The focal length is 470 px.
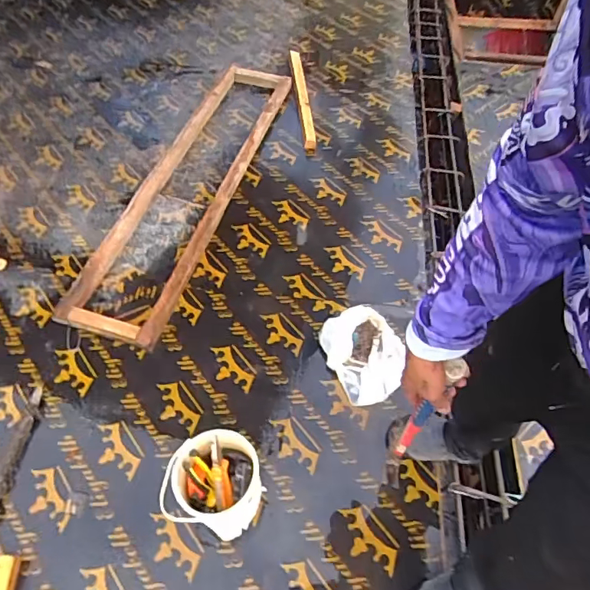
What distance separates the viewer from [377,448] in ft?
3.965

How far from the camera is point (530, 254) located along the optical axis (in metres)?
0.409

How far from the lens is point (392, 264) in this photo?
5.042ft

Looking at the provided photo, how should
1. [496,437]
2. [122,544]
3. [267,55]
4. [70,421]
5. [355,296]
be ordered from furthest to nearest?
[267,55], [355,296], [70,421], [122,544], [496,437]

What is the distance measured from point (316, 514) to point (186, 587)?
326 millimetres

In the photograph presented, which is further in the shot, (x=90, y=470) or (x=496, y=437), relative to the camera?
(x=90, y=470)

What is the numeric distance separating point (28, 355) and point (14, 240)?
1.570 ft

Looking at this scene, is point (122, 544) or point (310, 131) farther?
point (310, 131)

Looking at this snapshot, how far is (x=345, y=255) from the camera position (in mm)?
1556

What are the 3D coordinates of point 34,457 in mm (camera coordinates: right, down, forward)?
(-658, 412, 1178)

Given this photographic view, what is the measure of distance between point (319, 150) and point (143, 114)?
773 millimetres

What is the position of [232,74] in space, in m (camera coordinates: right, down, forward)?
(-0.278, -0.981, 2.076)

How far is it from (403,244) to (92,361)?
1.048 m

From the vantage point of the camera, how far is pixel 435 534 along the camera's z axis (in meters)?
1.096

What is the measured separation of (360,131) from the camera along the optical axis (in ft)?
6.362

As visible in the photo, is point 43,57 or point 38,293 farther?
point 43,57

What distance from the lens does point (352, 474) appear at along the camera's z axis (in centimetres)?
117.2

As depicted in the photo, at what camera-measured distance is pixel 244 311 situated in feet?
4.716

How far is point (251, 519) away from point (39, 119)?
182.6 centimetres

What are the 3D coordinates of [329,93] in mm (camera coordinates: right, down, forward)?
(157, -905, 2096)

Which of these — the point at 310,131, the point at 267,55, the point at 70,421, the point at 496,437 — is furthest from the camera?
the point at 267,55

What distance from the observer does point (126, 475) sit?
1155 millimetres

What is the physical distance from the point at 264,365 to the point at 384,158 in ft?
3.269
